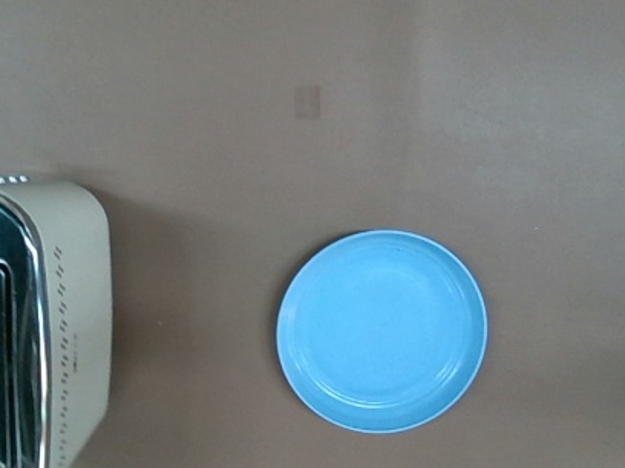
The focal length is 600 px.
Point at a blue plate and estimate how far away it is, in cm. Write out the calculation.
Pixel: (383, 314)
Edges: (278, 331), (486, 331)
Size in pixels = 486 - 278 = 208 px
True size ≈ 19.7 cm
Distance from the camera = focal length × true size / size in pixels = 600 × 19.7 / 208 = 56.8 cm
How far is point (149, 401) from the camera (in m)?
0.59
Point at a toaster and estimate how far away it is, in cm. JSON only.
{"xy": [5, 254], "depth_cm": 37.7}
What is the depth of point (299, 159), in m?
0.55
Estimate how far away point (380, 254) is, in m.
0.56
